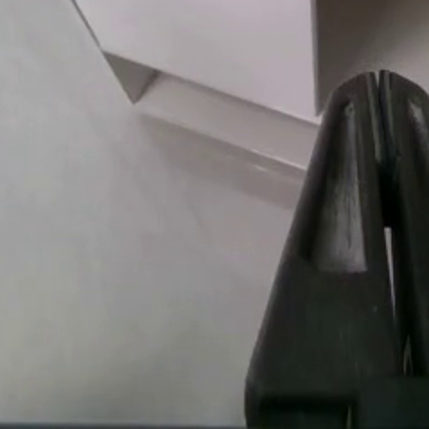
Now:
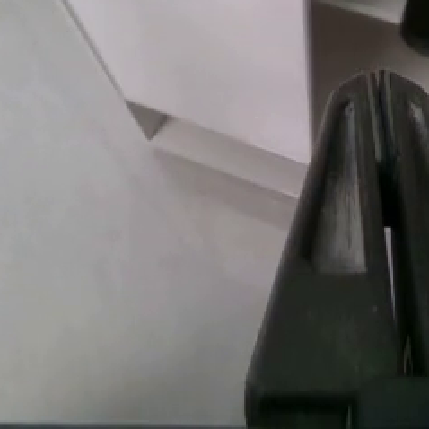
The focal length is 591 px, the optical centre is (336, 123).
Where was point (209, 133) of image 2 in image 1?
[201, 97]
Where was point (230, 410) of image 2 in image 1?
[222, 409]
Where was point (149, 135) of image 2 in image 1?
[134, 97]
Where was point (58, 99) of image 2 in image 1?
[35, 62]
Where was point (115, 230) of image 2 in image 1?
[94, 205]
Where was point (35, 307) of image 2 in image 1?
[1, 291]
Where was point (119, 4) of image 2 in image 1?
out of view
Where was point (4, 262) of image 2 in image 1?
out of view
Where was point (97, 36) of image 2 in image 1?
out of view
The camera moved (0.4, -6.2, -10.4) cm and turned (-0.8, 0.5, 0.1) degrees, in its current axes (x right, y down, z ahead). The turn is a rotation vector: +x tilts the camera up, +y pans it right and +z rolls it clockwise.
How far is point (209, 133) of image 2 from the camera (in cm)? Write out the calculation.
Match in image 1: (201, 97)
Lens distortion: small
Without the rotation = (201, 97) rotated by (0.8, -0.5, -0.1) degrees = (195, 89)
Disparity in y = 89 - 133 = -44 px
Pixels from centre = 89 - 123 = -34 px
Depth = (focal length * move down - pixels from centre * move ahead) / disparity = (591 * (-6.2) - (-34) * (-10.4)) / (-44) = (-3664.2 - 353.6) / (-44) = -4017.8 / (-44) = 91.3 cm
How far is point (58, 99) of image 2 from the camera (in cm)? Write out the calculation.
Match in image 1: (35, 62)
Lens distortion: small
Without the rotation = (35, 62) rotated by (0.8, -0.5, -0.1) degrees = (28, 54)
Disparity in y = 54 - 99 = -45 px
Pixels from centre = 54 - 123 = -69 px
Depth = (focal length * move down - pixels from centre * move ahead) / disparity = (591 * (-6.2) - (-69) * (-10.4)) / (-45) = (-3664.2 - 717.6) / (-45) = -4381.8 / (-45) = 97.4 cm
